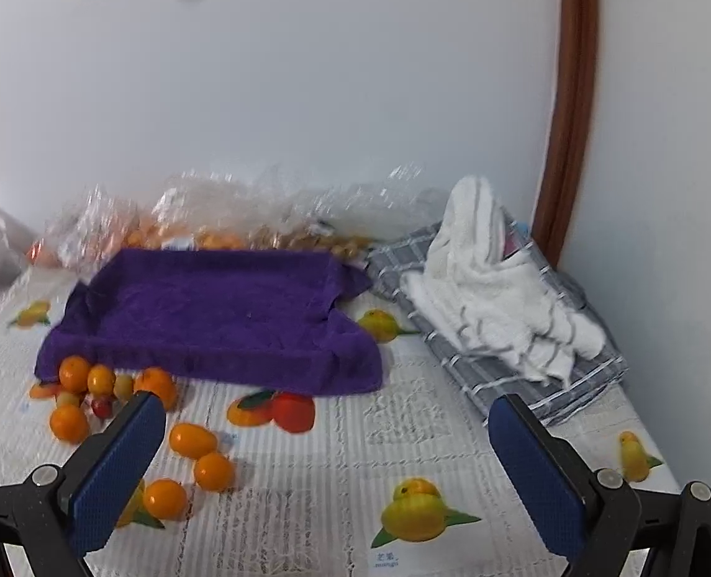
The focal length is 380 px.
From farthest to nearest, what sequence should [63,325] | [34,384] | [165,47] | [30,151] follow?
1. [30,151]
2. [165,47]
3. [63,325]
4. [34,384]

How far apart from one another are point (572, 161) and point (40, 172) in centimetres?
100.2

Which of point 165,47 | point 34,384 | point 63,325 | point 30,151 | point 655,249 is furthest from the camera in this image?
point 30,151

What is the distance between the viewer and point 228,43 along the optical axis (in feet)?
1.566

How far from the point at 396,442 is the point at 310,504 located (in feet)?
0.320

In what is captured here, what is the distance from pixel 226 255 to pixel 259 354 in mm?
215

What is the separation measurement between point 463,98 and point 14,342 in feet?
2.518

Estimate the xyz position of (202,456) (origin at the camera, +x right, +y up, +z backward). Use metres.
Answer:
(-0.120, -0.136, -0.269)

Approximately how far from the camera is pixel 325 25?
1.567 ft

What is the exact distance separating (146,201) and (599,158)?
0.780 meters

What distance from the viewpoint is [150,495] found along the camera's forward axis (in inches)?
9.04

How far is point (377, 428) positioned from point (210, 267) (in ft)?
1.084

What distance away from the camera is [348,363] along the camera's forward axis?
0.369 m

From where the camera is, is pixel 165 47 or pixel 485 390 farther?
pixel 165 47

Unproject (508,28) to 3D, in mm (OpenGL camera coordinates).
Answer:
(262, 426, -490)

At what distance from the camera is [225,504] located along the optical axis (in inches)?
10.01

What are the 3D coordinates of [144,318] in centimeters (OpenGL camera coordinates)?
(-26.2, -3.8, -42.4)

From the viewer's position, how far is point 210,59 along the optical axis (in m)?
0.487

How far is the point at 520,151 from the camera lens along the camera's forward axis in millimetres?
610

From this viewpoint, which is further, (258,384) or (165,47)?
(165,47)

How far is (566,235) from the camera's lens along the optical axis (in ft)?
2.103

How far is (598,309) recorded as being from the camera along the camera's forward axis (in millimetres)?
548

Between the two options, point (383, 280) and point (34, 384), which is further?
point (383, 280)
